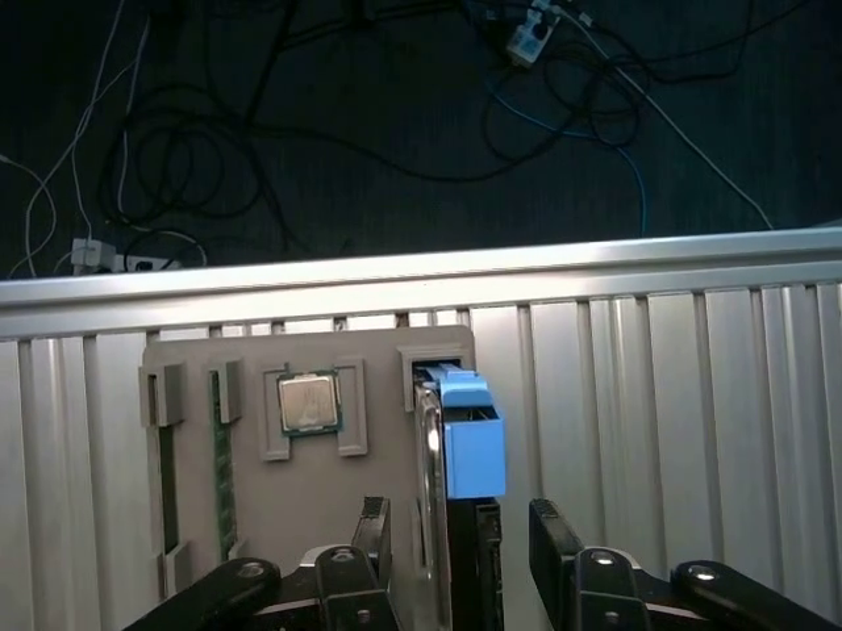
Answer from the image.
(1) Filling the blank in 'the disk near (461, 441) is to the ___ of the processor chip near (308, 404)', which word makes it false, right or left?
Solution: left
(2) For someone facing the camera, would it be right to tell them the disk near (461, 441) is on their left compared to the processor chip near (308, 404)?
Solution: yes
